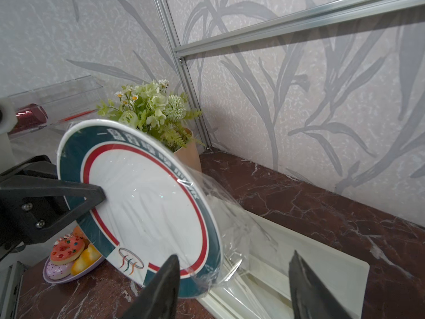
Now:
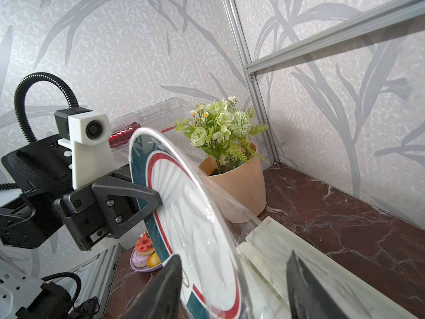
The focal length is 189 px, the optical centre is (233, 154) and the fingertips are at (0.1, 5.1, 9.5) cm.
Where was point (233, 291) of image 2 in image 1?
[200, 247]
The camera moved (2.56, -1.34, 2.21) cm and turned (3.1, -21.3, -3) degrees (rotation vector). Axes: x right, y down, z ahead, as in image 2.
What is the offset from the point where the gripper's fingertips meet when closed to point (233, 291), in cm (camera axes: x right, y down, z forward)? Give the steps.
Match in image 1: (200, 247)
Lens distortion: small
With the camera's turn undone = (200, 247) rotated by (-3.1, 21.3, 3) degrees = (266, 260)
Parallax in x = 266 - 233 = 33 px
Pixels from centre = 266 - 233 = 33 px
Depth = (focal length × move right - pixels from centre × move ahead) / parallax = (189 × 2.56 - 33 × 2.21) / 33 = (483.84 - 72.93) / 33 = 410.91 / 33 = 12.5 cm
Right of the camera ≈ 0.1 cm
Down from the camera ≈ 8.4 cm
From the fingertips = (right, down, depth) - fingertips = (0.1, 8.4, 12.5) - (0.1, 5.1, 9.5) = (0.0, 3.3, 3.0) cm
Would the fingertips close on that exact spot? no
